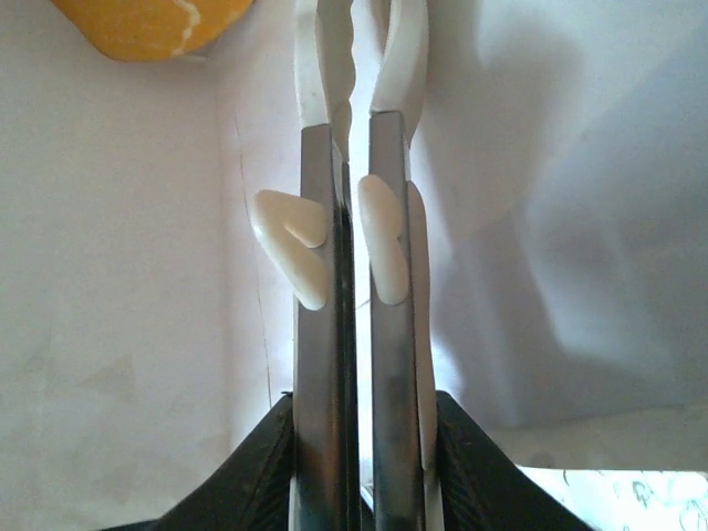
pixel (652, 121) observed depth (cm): 10
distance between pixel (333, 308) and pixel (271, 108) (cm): 17
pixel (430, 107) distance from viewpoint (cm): 15
